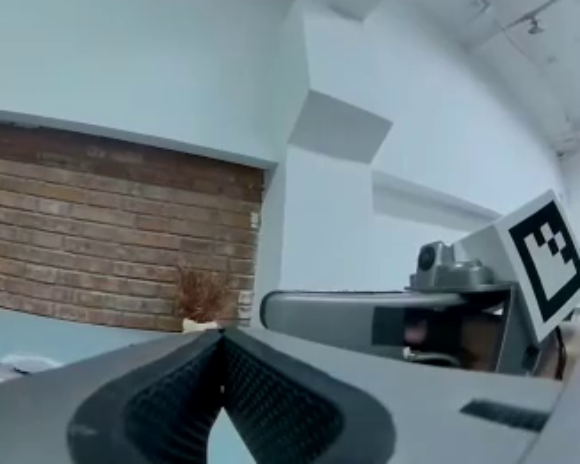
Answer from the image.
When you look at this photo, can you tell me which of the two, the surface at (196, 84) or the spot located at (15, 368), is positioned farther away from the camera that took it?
the surface at (196, 84)

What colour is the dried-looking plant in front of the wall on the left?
Reddish brown

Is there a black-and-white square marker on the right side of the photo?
Yes, a black-and-white square marker is on a white surface at the right.

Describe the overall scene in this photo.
The view looks past dark, textured gripper fingers into a bright room with white walls and a section of brick on the left. A dried-looking plant stands in front of the brick. On the right are a grey, open-fronted structure with a rounded device on top and a tilted white object bearing a black-and-white marker.

